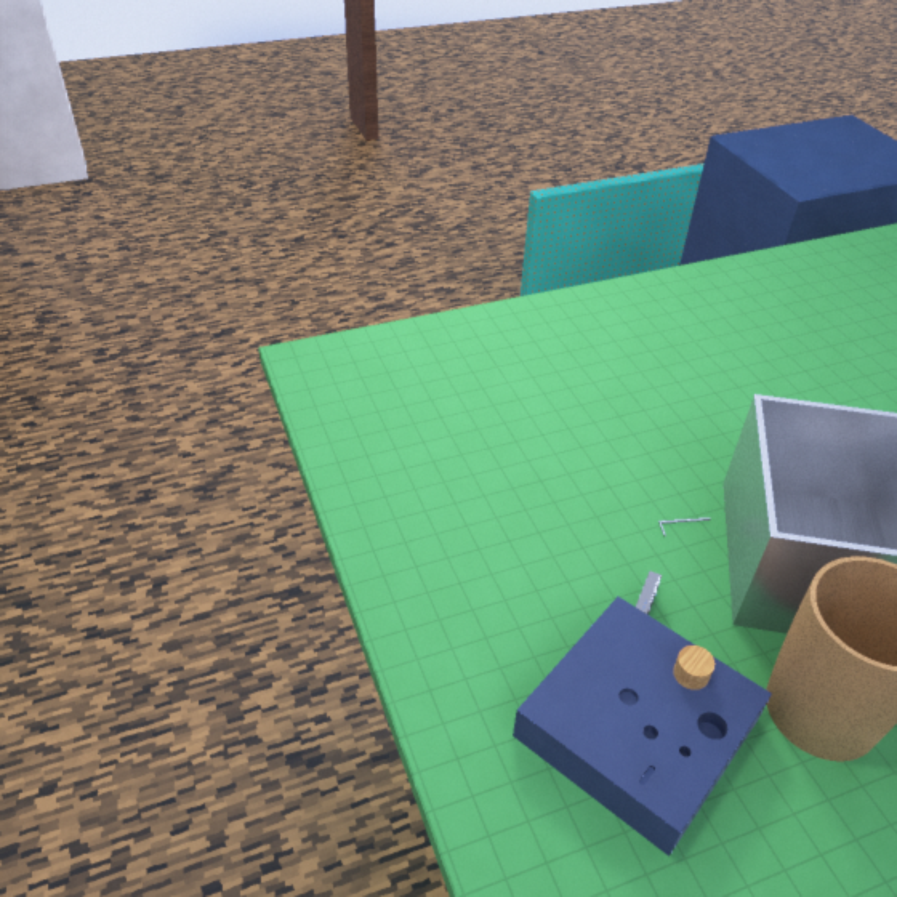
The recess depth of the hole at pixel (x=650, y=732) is 0.4 inches.
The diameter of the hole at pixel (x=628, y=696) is 0.7 inches.
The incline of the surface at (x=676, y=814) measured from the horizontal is 0 degrees.
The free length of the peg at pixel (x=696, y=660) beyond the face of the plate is 0.9 inches.
